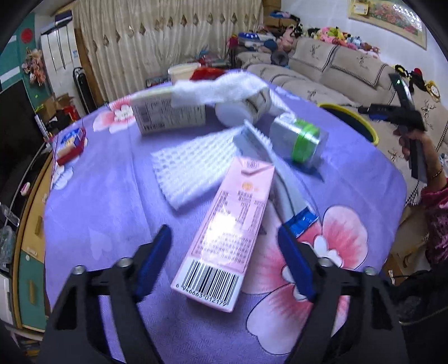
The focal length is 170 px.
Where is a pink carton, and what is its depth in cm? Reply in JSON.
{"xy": [224, 238], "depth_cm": 10.6}
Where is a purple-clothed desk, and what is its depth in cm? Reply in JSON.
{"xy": [112, 218], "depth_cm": 16.8}
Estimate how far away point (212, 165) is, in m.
0.192
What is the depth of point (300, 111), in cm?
32.2
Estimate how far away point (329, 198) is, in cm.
17.9
